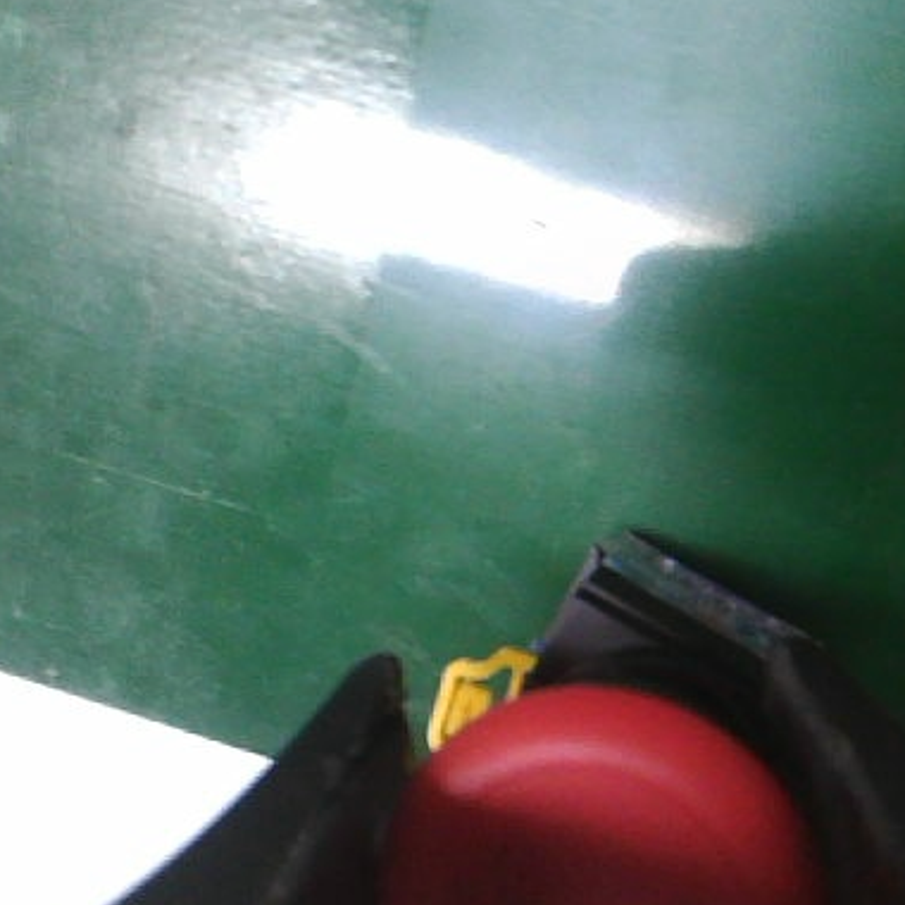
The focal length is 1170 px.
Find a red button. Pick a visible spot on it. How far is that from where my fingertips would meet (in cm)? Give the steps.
Where the fingertips would meet: at (606, 741), depth ≈ 11.7 cm
Red button: at (596, 863), depth ≈ 8.6 cm
Forward = object depth - fingertip depth = 8.6 - 11.7 = -3.1 cm
Right of the fingertips ≈ -0.2 cm
Down from the fingertips ≈ 0.0 cm
Total distance = √(forward² + right² + down²) = √((-3.1)² + (-0.2)² + 0.0²) = 3.1 cm
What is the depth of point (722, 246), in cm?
16.1
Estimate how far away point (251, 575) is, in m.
0.177
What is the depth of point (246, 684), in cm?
17.9
